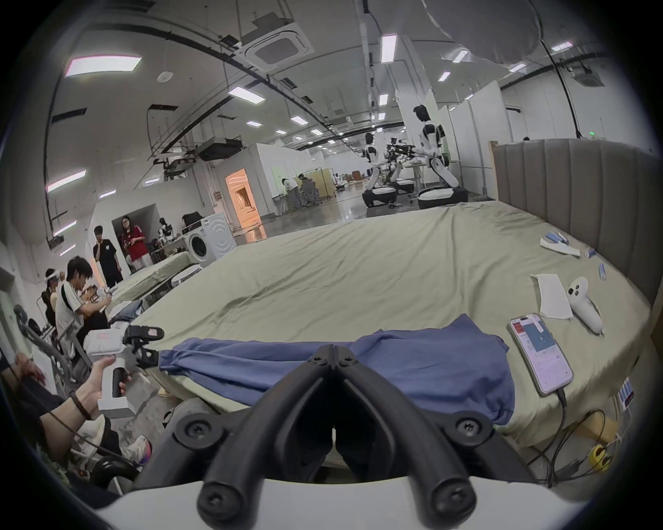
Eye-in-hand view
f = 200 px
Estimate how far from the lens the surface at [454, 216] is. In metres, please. Approximately 0.81m.
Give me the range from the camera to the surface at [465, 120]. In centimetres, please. That's 233cm.
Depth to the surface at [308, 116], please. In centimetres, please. The depth is 654cm.
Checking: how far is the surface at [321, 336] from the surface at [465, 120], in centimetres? I get 415cm.
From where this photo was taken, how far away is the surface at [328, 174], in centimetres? I'd say 719cm.
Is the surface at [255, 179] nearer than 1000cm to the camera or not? Yes
